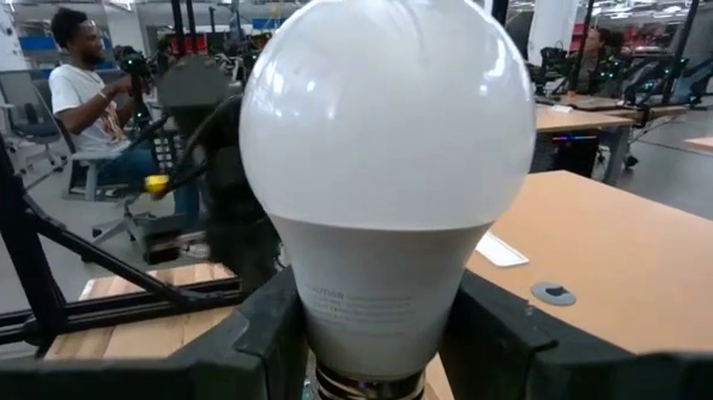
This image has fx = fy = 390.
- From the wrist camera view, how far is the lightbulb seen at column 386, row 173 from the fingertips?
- 2.1 in.
